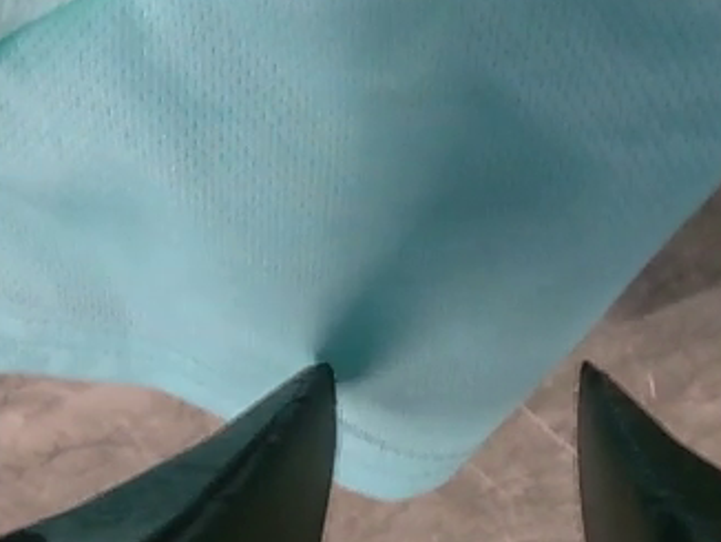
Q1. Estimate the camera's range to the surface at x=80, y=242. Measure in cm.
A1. 15.2 centimetres

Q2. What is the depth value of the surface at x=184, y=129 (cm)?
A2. 12.5 centimetres

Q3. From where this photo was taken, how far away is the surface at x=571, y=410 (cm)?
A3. 17.2 centimetres

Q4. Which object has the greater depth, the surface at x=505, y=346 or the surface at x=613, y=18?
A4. The surface at x=505, y=346

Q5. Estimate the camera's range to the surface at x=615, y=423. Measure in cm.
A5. 11.0 centimetres

